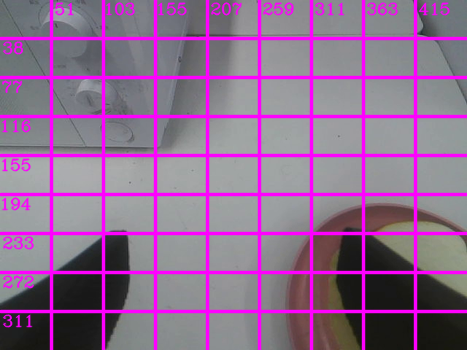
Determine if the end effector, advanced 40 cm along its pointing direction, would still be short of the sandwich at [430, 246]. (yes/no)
no
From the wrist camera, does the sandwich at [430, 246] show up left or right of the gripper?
right
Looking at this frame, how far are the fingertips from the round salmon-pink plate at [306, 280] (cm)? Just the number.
25.1
